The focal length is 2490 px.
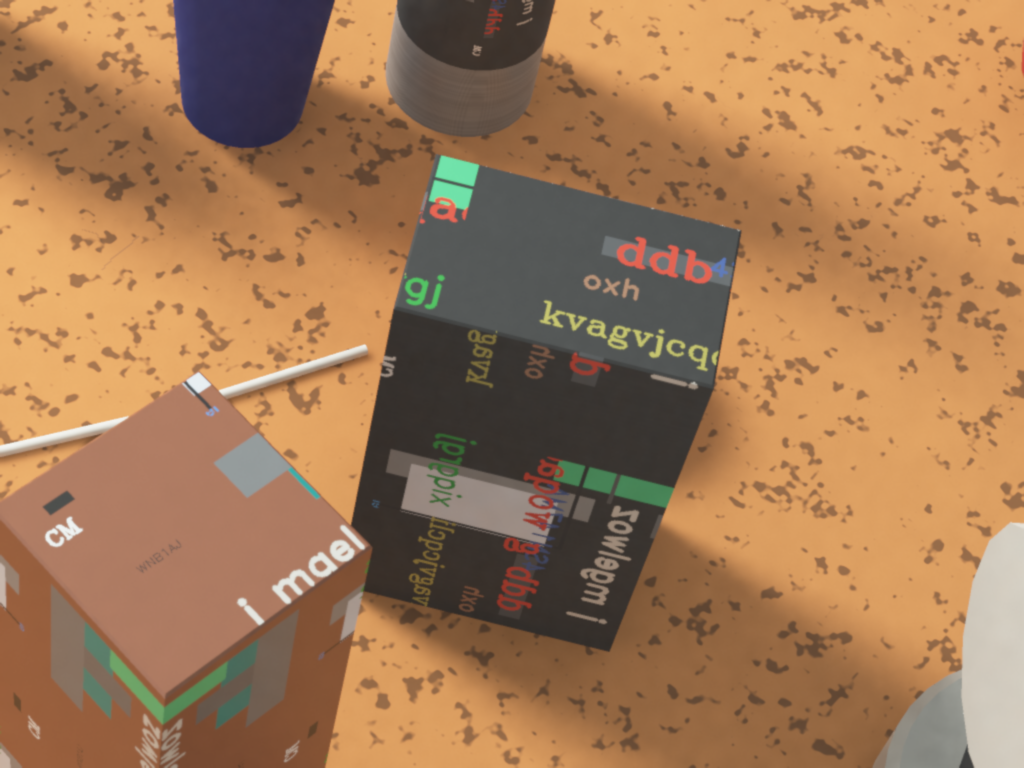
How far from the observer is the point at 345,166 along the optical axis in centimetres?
96.9

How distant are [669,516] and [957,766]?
0.470ft

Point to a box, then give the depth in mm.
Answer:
(537, 399), 752 mm

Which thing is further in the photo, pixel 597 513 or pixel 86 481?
pixel 597 513

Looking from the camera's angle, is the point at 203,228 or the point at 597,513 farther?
the point at 203,228

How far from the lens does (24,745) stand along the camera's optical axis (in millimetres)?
735

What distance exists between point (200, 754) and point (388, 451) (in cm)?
15.1

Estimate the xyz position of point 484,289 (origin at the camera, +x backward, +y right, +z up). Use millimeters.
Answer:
(-737, -8, 28)

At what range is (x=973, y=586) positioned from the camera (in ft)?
2.534

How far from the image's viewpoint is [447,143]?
984 mm

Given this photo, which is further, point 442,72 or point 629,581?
point 442,72

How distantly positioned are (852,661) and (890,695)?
0.058ft

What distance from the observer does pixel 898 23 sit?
1.058 metres

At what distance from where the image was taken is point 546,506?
0.799 m

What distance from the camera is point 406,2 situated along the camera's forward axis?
949 millimetres

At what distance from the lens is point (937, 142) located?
102.4 cm

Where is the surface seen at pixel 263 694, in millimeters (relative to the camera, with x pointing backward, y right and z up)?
(-672, -67, -84)

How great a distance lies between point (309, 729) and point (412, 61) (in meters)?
0.330
